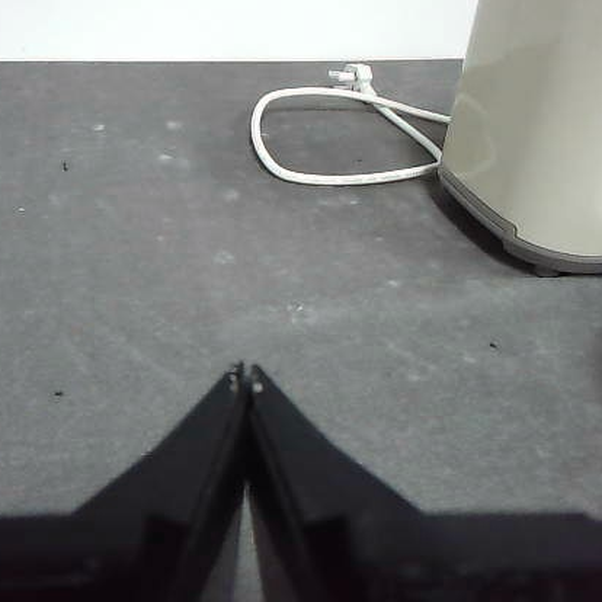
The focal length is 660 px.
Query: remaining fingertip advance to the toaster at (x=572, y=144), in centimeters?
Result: around 23.9cm
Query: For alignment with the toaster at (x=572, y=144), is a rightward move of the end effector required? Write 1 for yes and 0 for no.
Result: 1
